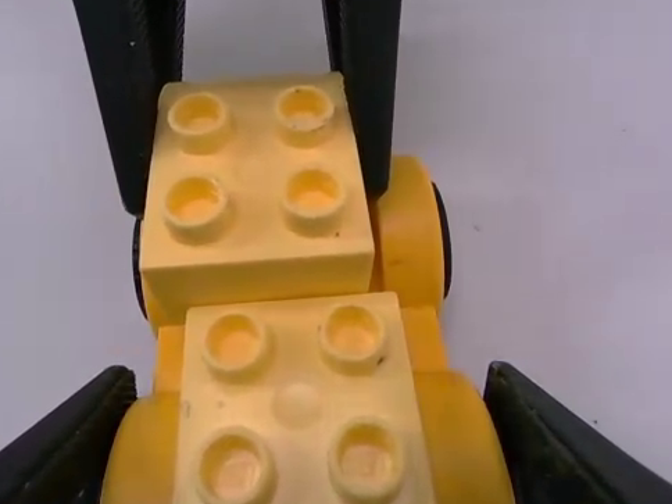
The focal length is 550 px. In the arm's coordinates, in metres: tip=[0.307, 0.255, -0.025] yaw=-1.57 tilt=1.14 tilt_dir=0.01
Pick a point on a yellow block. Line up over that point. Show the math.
Yellow block: at (471, 481)
Going straight down, the gripper lands at: (308, 396)
Offset right in the picture ≈ 0.022 m
Offset up in the picture ≈ -0.017 m
Picture right, in the arm's axes = (cos(yaw), sin(yaw)) = (cos(-1.57), sin(-1.57)) = (0.001, -1.000)
Picture up, in the arm's axes = (-sin(yaw), cos(yaw)) = (1.000, 0.001)
Move = offset right × picture right + offset up × picture up = 0.022 × (0.001, -1.000) + (-0.017) × (1.000, 0.001) = (-0.017, -0.022) m
New position = tip + move = (0.307, 0.255) + (-0.017, -0.022) = (0.290, 0.233) m
Distance to move = √((-0.017)² + (-0.022)²) = 0.028 m
Lined up already (within 0.02 m)? 0.028 ≥ 0.02, so no
